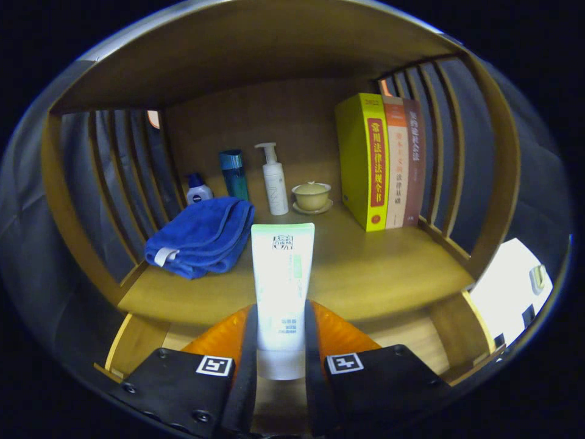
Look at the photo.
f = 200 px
The distance from the camera to the saucer near 312,211 is 47.6cm.
The teal bottle near 234,174 lies at roughly 45.3cm from the camera.
From the viewpoint of this photo, the spot at 382,236 is 35.1cm away.
In the real scene, the folded blue towel near 203,235 and the saucer near 312,211 are separated by 26.7cm, point to point.
A string stretched from the white pump bottle near 275,180 to the teal bottle near 234,174 would measure 9.9cm.
The depth of the wooden countertop near 374,267 is 26.9cm.
Comparing how far the white pump bottle near 275,180 and the folded blue towel near 203,235 are from the camera, the nearer is the folded blue towel.
